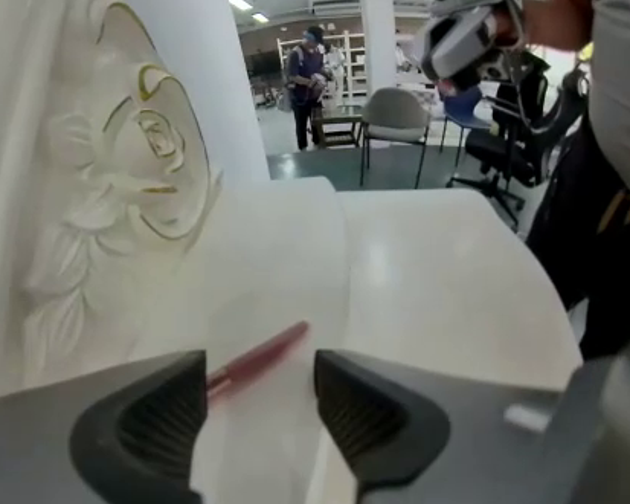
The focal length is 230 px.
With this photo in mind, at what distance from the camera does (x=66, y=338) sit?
0.068 meters

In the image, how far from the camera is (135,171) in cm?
10.3

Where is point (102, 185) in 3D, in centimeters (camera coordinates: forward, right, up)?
(8.9, -11.4, 3.6)

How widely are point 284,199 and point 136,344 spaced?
0.190 m

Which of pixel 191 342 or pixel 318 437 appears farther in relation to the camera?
pixel 191 342

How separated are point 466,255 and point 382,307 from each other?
0.151m

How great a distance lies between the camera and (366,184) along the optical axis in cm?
200.8

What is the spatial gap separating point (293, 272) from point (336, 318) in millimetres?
47

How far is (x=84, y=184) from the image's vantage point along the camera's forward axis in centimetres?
7.8

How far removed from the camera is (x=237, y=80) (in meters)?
0.500

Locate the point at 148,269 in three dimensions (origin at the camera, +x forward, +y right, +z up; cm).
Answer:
(13.2, -11.4, -1.4)

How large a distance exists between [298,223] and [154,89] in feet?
0.543

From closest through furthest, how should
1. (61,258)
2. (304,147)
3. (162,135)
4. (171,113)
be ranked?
(61,258), (162,135), (171,113), (304,147)

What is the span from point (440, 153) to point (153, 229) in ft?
9.249

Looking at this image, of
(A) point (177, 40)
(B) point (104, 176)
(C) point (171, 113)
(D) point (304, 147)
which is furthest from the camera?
(D) point (304, 147)

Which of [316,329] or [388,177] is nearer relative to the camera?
[316,329]

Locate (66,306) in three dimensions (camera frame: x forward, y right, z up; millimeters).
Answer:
(70, -117, -30)

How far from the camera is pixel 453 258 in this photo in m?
0.296

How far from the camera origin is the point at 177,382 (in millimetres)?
60

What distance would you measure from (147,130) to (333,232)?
0.160 meters

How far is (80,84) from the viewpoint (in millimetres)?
62

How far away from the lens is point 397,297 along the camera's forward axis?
26.0 cm

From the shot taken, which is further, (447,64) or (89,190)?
(447,64)
